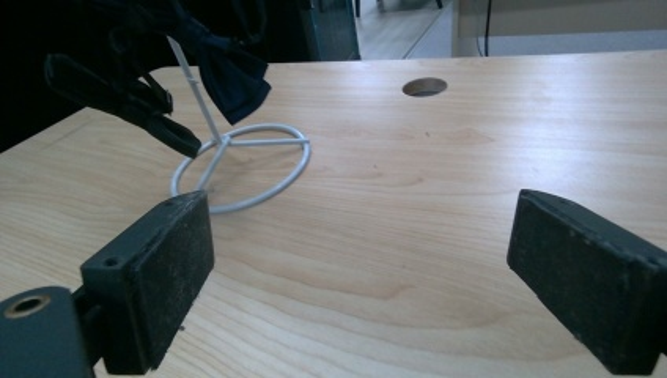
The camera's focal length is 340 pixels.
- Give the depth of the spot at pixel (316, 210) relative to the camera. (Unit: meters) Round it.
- Depth: 0.26 m.
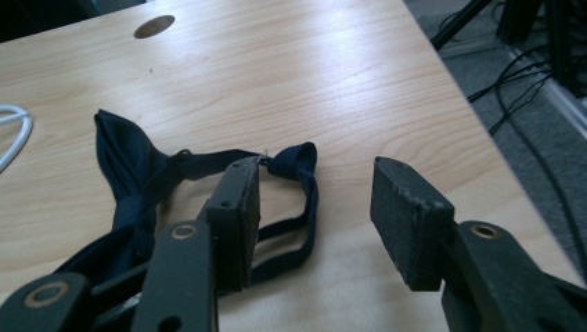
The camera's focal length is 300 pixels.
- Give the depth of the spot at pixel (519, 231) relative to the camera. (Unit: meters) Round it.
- Depth: 0.12 m.
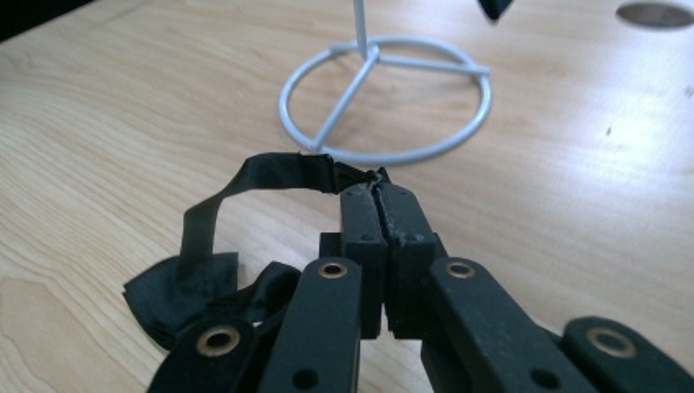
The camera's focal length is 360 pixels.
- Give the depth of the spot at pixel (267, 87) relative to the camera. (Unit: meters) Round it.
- Depth: 0.26 m.
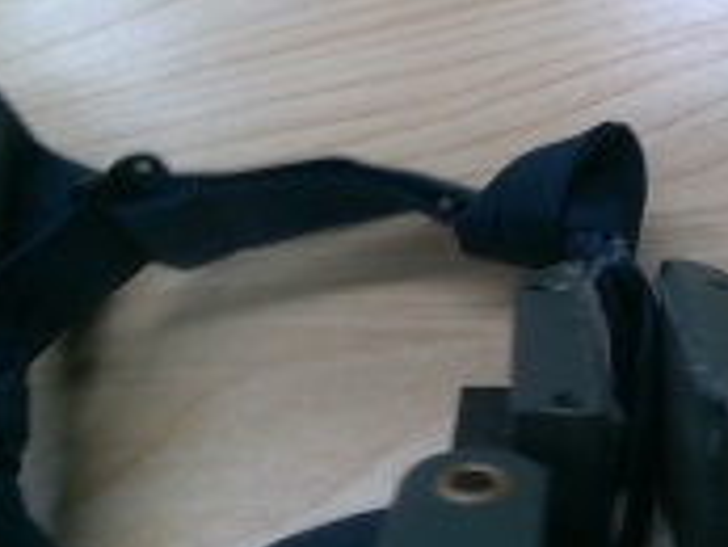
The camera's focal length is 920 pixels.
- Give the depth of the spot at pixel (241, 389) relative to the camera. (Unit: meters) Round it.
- Depth: 0.14 m.
